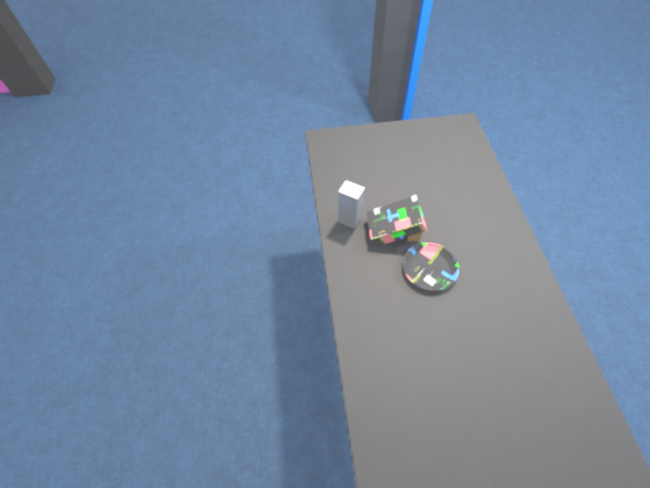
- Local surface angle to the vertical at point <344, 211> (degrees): 0
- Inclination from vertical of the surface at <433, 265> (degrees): 90
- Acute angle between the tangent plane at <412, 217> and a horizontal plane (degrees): 25
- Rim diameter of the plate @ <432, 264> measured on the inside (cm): 14
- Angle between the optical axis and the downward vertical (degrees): 33
